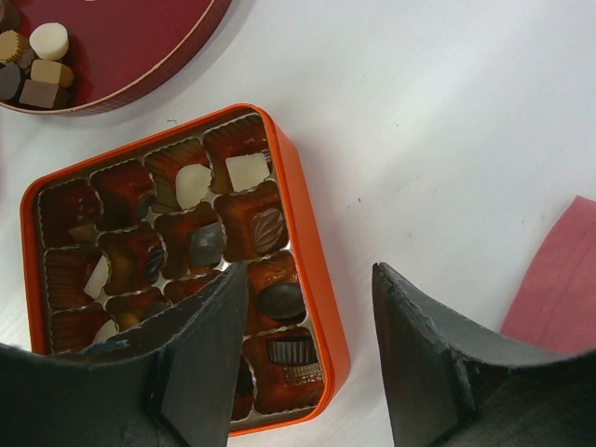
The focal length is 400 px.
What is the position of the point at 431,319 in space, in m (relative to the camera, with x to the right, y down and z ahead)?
(0.030, 0.022, 0.089)

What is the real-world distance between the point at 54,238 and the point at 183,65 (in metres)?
0.163

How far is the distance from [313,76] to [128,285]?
0.199 m

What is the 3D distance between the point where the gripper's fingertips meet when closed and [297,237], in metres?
0.075

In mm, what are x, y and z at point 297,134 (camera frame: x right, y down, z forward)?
(0, -64, 292)

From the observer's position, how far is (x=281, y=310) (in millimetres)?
251

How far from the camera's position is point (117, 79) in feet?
1.111

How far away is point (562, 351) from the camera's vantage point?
22.3 cm

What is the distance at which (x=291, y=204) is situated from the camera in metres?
0.229

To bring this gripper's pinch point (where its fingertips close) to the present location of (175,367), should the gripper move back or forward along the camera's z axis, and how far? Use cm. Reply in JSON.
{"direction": "back", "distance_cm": 7.8}

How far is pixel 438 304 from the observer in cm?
10.0

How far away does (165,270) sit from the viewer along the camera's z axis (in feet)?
0.845

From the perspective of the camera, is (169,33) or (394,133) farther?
(169,33)

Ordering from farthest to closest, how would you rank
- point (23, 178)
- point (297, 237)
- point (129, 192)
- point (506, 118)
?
point (23, 178), point (129, 192), point (506, 118), point (297, 237)

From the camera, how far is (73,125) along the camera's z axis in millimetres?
350

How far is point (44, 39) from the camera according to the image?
1.127 ft

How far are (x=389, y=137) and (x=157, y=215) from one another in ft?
0.529

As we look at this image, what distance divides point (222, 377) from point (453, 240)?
19.0cm

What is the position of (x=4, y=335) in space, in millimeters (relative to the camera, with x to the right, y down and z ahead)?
(-240, 92, 336)

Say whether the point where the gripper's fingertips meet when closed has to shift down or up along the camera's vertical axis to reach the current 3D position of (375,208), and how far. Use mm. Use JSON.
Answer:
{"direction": "up", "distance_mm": 28}

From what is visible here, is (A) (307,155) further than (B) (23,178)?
No

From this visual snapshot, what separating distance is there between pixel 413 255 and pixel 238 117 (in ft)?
0.461

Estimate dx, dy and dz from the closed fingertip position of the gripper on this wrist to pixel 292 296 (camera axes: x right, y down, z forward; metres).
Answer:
(-0.007, 0.028, 0.101)

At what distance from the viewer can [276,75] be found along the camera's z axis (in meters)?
0.304

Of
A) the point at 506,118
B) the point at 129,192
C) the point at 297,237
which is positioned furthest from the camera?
the point at 129,192

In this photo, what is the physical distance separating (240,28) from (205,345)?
0.293 metres

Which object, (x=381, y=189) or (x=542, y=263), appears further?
(x=381, y=189)
